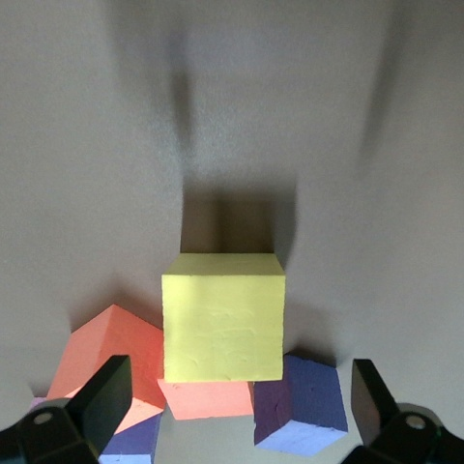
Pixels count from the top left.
1. After mirroring the image left-to-right, on which side of the gripper, left or right, would the orange block near (192,400) sit?
right
2. Should an alarm that triggers when the orange block near (192,400) is right of the gripper in the camera view stay silent?
yes
